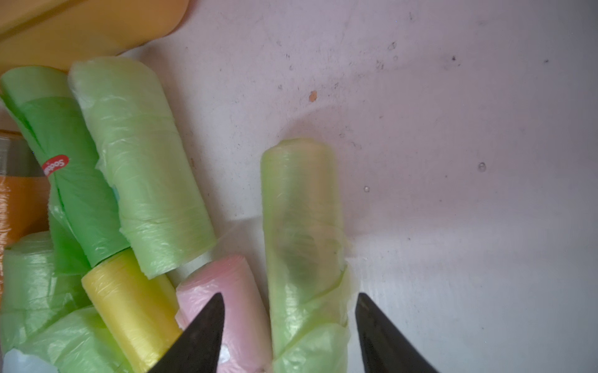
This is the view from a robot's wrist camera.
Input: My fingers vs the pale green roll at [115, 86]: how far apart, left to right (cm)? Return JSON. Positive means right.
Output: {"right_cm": -11.3}
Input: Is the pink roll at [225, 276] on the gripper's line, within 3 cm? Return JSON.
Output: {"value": false}
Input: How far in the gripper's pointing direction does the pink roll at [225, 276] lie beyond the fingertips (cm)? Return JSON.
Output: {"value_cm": 3.6}
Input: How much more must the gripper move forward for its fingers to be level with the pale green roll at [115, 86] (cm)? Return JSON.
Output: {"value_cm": 8.4}
